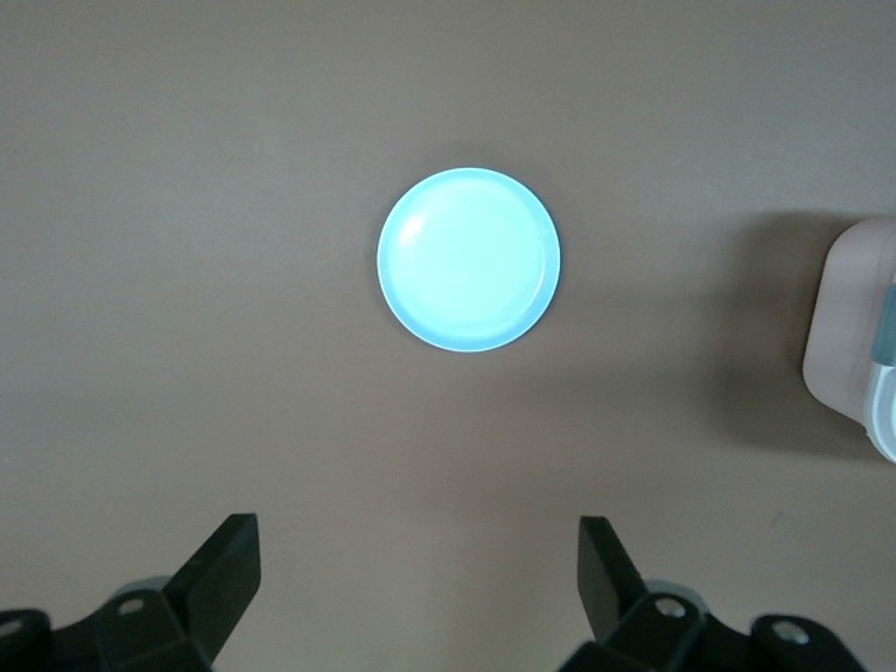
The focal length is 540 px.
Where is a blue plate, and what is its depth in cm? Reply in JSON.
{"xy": [468, 255], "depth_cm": 56.3}
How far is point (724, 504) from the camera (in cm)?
60.6
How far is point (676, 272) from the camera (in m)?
0.565
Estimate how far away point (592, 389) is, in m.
0.588
